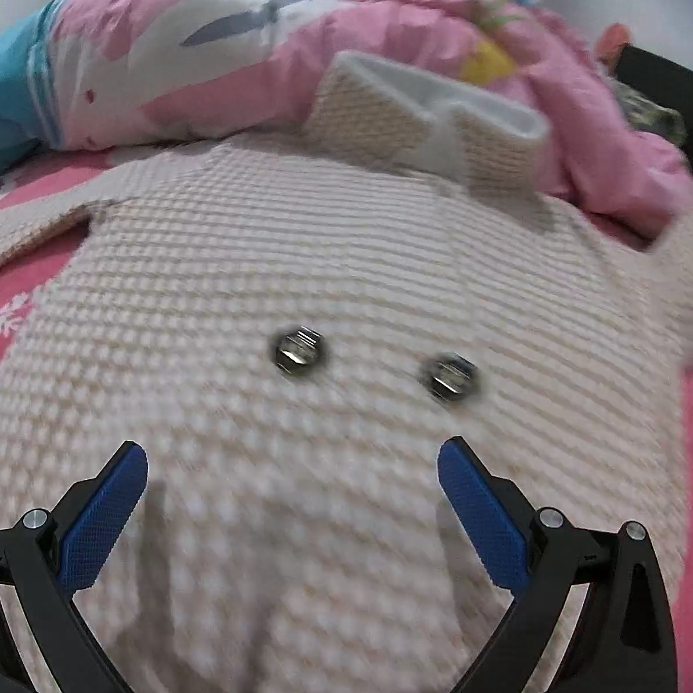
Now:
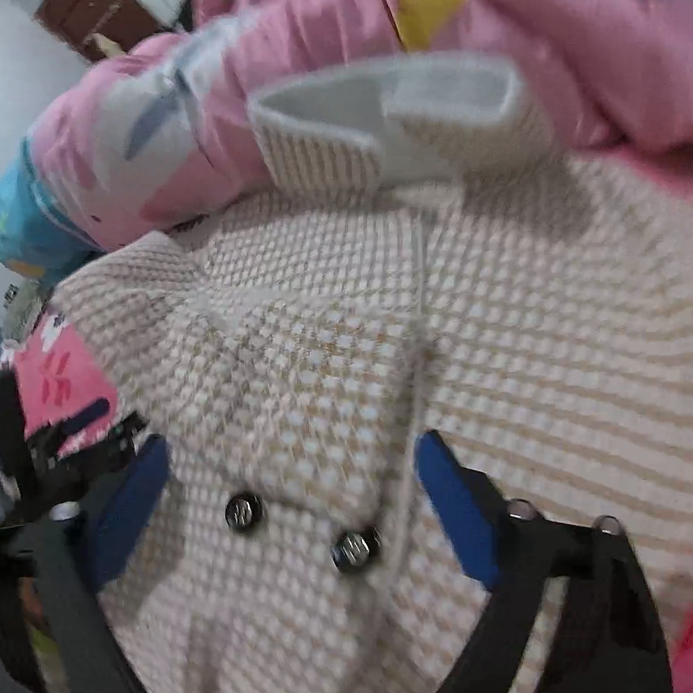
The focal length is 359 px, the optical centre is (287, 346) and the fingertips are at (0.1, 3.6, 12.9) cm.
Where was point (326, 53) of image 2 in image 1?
[406, 53]
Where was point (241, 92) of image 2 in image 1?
[326, 45]
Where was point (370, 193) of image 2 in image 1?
[392, 162]
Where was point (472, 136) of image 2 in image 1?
[506, 143]
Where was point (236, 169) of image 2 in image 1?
[285, 95]
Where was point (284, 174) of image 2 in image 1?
[326, 119]
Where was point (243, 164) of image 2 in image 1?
[291, 96]
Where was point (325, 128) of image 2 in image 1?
[398, 95]
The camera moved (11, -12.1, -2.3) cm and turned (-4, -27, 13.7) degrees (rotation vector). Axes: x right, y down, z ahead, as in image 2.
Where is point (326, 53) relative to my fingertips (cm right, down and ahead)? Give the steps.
In image 1: (406, 53)
Lens distortion: too large to triangulate
Depth by eye ≈ 19.2 cm
Right of the camera ≈ 2.7 cm
Down from the camera ≈ -20.9 cm
From the fingertips = (right, down, depth) − fingertips = (2.7, -20.9, 19.2) − (0.1, 3.6, 12.9) = (2.6, -24.5, 6.3) cm
Between the fingers? no
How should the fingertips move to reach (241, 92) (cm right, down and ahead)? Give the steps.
In image 1: (326, 45)
Lens distortion: large, but it has little effect on this depth
Corrected for the turn = (326, 45) rotated by (4, 27, -13.7) degrees = (430, -68)
Shift in x = 430 − 241 = 189 px
Pixels from centre = 430 − 287 = 143 px
Depth = (focal length × move right − pixels from centre × move ahead) ÷ shift = (359 × 11 − 143 × (-2.3)) ÷ 189 = (3949 − (-328.9)) ÷ 189 = 4277.9 ÷ 189 = 22.6 cm
Right of the camera ≈ -3.6 cm
Down from the camera ≈ -19.7 cm
From the fingertips = (right, down, depth) − fingertips = (-3.6, -19.7, 22.6) − (0.1, 3.6, 12.9) = (-3.7, -23.3, 9.7) cm
Between the fingers? no
